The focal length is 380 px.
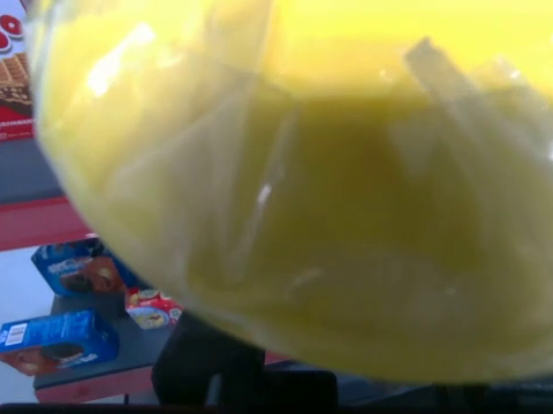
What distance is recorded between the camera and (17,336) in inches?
22.28

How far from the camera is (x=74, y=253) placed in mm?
639

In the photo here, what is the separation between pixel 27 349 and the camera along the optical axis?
0.560 metres

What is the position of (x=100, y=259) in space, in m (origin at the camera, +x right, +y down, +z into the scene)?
(-0.293, 0.088, 0.652)

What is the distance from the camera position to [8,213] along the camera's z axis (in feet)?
1.034

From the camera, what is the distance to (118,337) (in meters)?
0.650

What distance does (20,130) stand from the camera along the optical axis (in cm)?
34.6

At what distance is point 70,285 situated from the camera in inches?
26.76

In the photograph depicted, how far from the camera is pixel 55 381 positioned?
24.70 inches

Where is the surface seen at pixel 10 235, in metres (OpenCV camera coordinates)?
(-0.218, 0.023, 0.325)

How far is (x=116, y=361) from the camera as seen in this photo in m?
0.634
